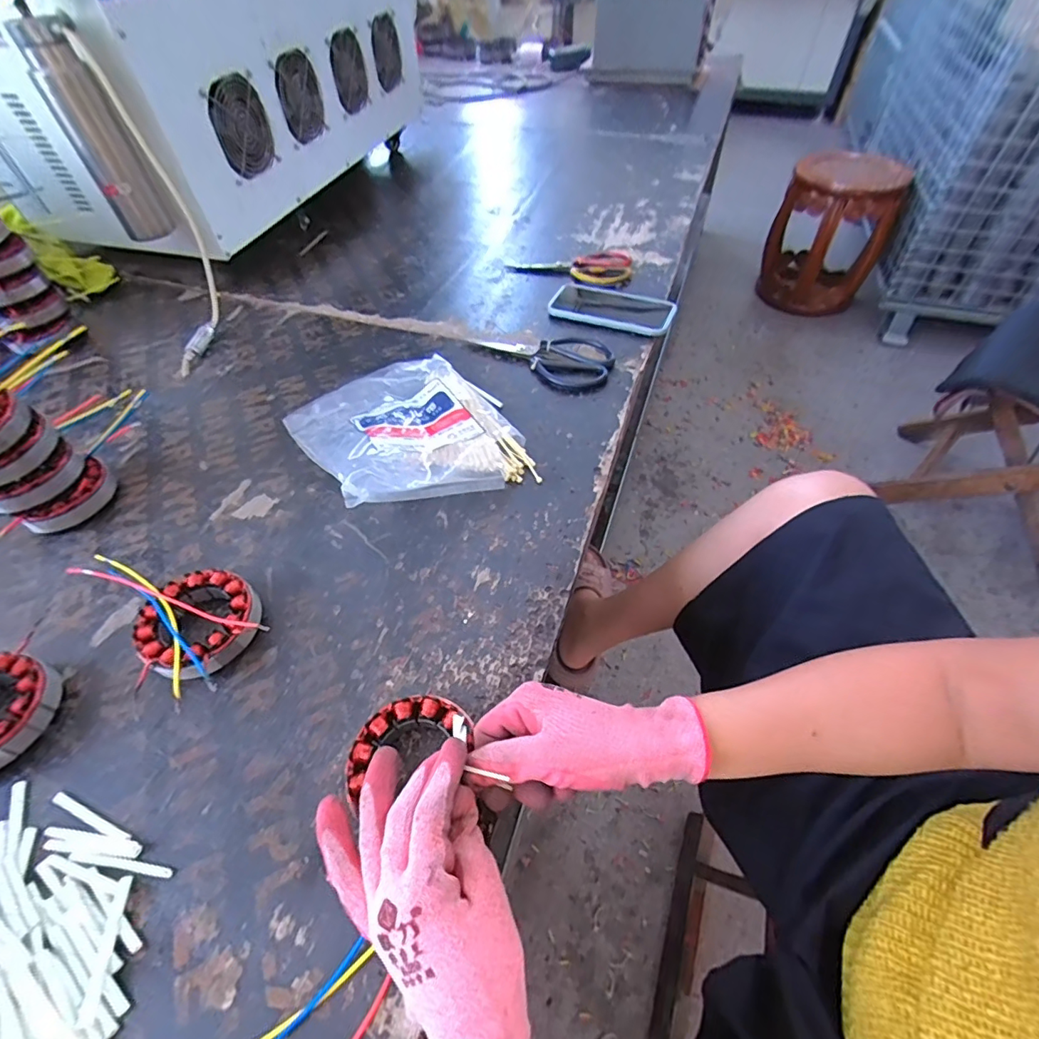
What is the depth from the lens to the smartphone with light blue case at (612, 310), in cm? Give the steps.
Edge pixels: (551, 299), (672, 321)
Real span across the view ≈ 17.3 cm
Span in pixels = √((672 - 551)² + (321 - 299)²) = 123 px
Focal length ≈ 500 px
Depth = focal length × real span / span in pixels = 500 × 17.3 / 123 = 70.3 cm
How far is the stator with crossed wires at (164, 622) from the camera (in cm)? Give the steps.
Edge pixels: (94, 557), (180, 691)
Real span across the view ≈ 13.3 cm
Span in pixels = √((180 - 94)² + (691 - 557)²) = 159 px
Depth = focal length × real span / span in pixels = 500 × 13.3 / 159 = 41.8 cm
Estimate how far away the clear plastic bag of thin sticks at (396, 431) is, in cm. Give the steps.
Edge pixels: (290, 435), (501, 403)
Real span across the view ≈ 22.8 cm
Span in pixels = √((501 - 290)² + (435 - 403)²) = 213 px
Depth = focal length × real span / span in pixels = 500 × 22.8 / 213 = 53.5 cm
